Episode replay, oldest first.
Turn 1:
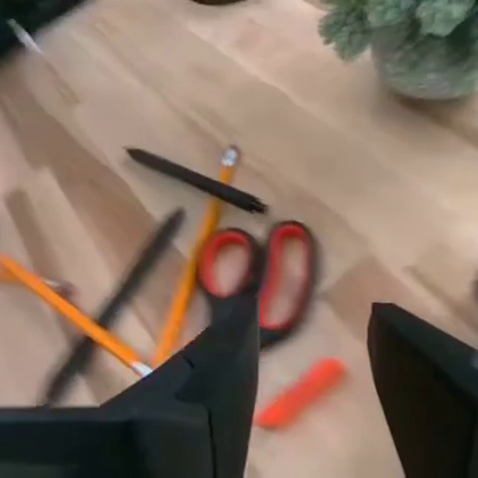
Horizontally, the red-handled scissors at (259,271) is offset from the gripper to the left.
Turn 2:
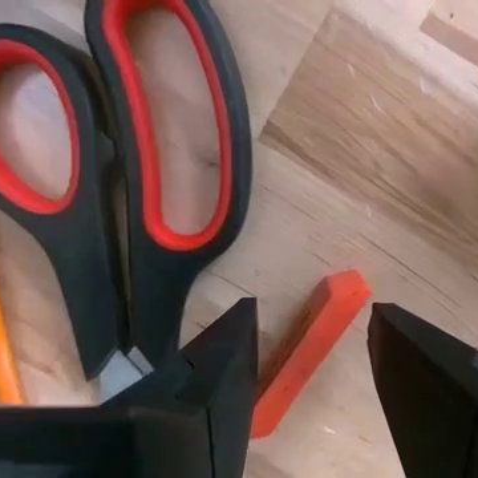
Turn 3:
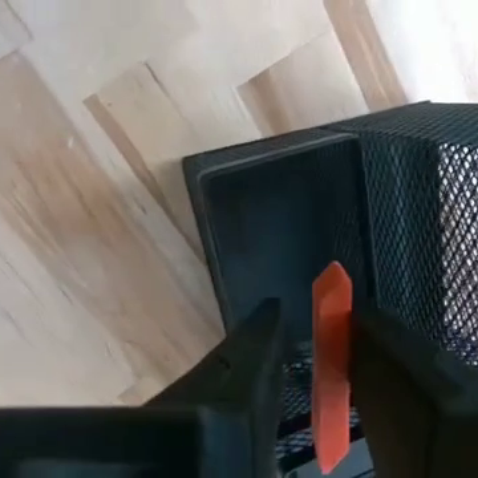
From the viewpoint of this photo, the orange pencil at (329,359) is 9.4 cm away.
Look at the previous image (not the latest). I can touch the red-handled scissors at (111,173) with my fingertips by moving 5.3 cm to the left, 3.3 cm up and 1.2 cm forward.
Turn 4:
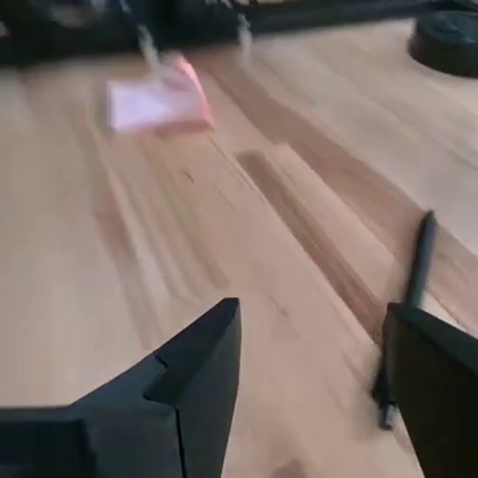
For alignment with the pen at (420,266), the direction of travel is right.
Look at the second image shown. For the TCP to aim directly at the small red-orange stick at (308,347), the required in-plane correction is 0.3 cm to the left and 1.1 cm down.
